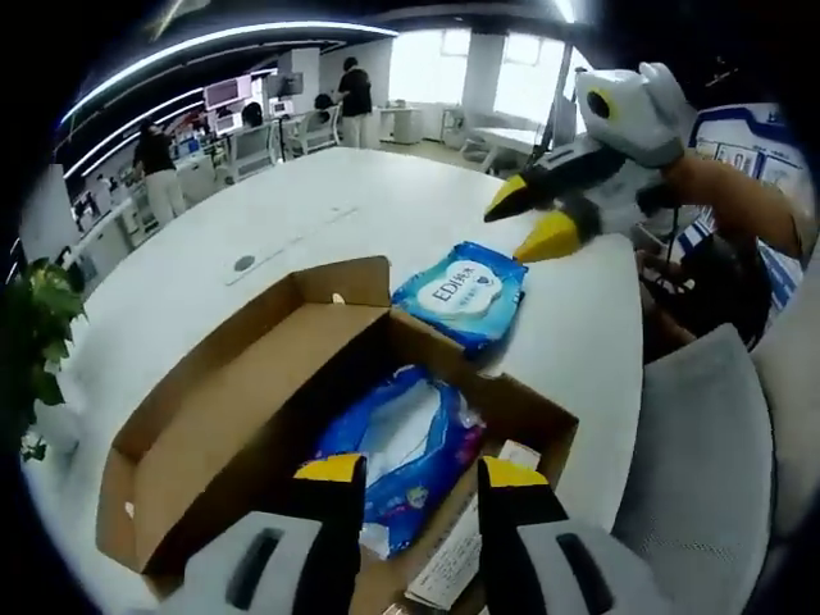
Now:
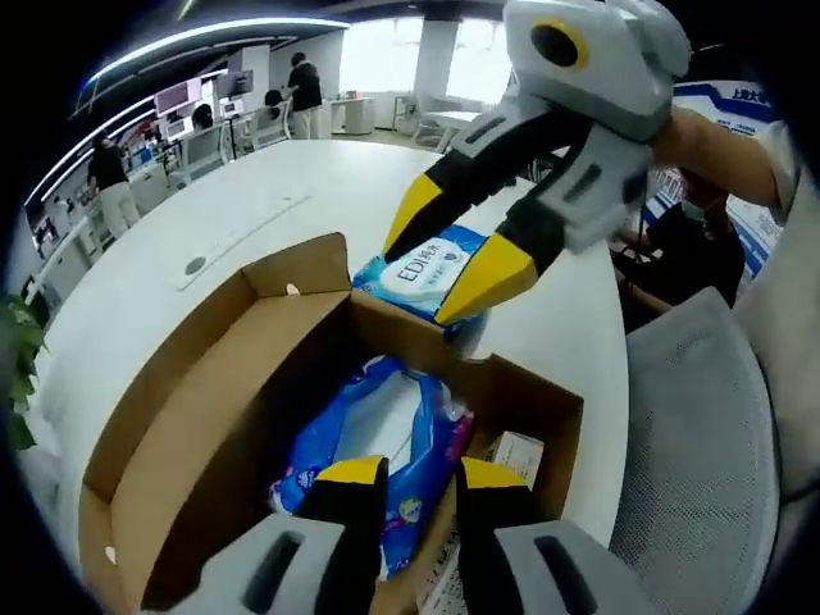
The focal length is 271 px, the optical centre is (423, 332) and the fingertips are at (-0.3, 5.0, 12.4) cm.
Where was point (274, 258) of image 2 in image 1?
[323, 268]
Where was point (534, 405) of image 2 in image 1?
[536, 421]
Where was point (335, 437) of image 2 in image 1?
[361, 430]
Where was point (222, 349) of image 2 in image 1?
[266, 344]
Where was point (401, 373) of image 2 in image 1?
[426, 382]
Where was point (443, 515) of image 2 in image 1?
[450, 507]
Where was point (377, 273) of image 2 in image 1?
[415, 290]
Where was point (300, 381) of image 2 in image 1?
[338, 379]
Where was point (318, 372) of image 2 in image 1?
[354, 373]
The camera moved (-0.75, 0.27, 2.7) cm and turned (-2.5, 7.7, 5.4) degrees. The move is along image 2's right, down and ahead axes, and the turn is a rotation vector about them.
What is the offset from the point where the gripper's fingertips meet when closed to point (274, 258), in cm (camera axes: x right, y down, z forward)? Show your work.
Same point in image 1: (323, 268)
Lens distortion: too large to triangulate
Depth ≈ 19.3 cm
Right of the camera ≈ -12.3 cm
Down from the camera ≈ -6.2 cm
Offset = (right, down, depth) - fingertips = (-12.3, -6.2, 19.3) - (-0.3, 5.0, 12.4) = (-12.0, -11.2, 6.9) cm
Between the fingers? no
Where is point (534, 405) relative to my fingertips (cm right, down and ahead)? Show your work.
Same point in image 1: (536, 421)
Lens distortion: too large to triangulate
Depth ≈ 14.4 cm
Right of the camera ≈ 6.5 cm
Down from the camera ≈ 4.2 cm
Offset = (right, down, depth) - fingertips = (6.5, 4.2, 14.4) - (-0.3, 5.0, 12.4) = (6.8, -0.8, 2.0) cm
Between the fingers? no
